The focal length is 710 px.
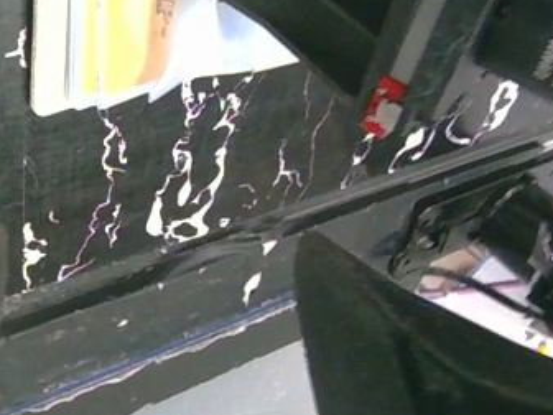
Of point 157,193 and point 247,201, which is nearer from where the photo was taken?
point 157,193

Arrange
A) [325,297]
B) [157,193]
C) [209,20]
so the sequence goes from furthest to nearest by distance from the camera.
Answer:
[157,193] > [209,20] > [325,297]

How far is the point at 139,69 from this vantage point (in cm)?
26.4

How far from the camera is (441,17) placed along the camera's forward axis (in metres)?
0.188

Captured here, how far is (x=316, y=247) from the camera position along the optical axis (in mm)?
134

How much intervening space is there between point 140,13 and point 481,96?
0.900 ft

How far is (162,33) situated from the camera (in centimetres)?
26.1

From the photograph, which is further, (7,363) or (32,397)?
(32,397)

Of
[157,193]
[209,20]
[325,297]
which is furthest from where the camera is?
[157,193]

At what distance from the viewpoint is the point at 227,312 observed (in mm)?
454

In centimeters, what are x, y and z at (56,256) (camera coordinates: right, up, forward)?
(-10.1, -2.3, 32.0)

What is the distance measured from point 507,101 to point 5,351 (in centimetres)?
34.7

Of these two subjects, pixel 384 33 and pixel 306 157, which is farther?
pixel 306 157

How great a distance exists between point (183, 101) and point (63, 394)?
0.196 m

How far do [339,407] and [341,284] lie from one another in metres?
0.018

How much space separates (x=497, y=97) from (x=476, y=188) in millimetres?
84

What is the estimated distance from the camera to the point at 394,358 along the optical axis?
89 millimetres

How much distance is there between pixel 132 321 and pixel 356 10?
0.775 ft

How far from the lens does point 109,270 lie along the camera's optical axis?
35.2cm

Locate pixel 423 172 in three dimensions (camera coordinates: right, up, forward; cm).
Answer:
(9.3, 2.4, 48.3)

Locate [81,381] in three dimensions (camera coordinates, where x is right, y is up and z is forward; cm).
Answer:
(-11.2, -10.0, 40.4)

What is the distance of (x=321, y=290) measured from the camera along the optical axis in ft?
0.400

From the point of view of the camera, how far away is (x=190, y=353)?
45.0 centimetres
